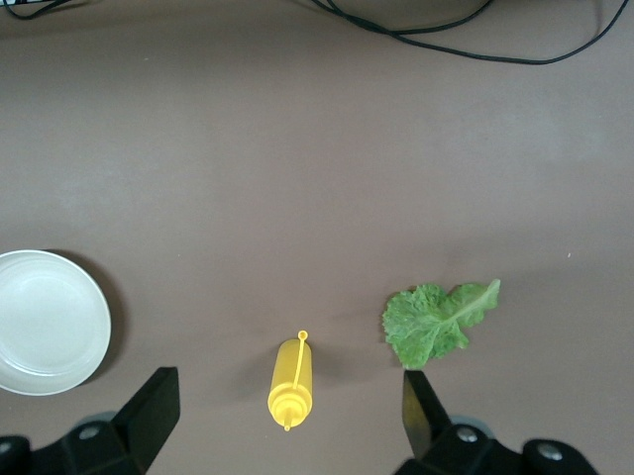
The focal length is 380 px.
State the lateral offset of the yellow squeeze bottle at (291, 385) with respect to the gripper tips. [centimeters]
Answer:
left by 1.7 cm
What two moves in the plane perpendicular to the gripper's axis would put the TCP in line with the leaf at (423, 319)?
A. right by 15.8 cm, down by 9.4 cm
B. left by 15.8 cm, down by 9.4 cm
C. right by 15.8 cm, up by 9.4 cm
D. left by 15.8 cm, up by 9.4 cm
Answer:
A
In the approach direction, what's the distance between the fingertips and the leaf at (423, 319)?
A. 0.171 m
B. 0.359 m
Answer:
B
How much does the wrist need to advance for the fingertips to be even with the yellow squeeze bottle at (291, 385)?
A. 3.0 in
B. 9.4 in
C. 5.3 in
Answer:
B
